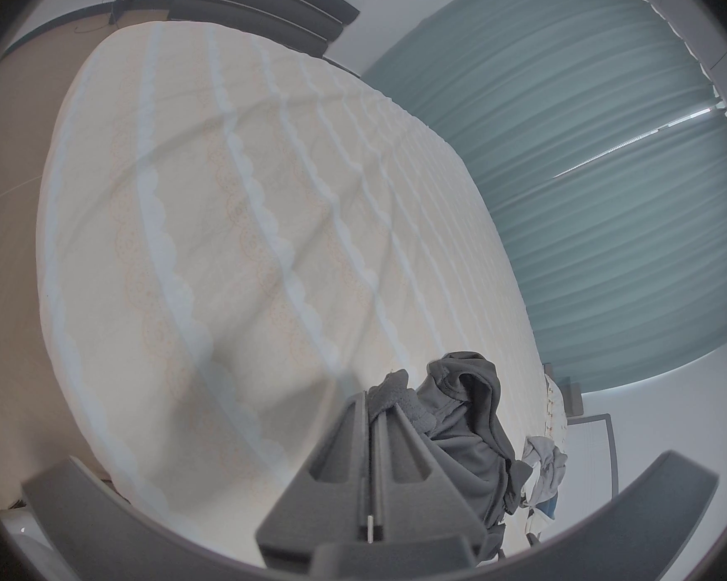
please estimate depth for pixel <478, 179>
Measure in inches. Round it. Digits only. 51
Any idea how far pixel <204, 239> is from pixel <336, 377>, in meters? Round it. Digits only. 0.13
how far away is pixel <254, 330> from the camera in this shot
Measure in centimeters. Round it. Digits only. 13
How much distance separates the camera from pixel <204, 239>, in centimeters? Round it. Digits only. 12
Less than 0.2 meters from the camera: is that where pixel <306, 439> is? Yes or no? yes
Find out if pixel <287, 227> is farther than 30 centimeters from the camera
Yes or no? no
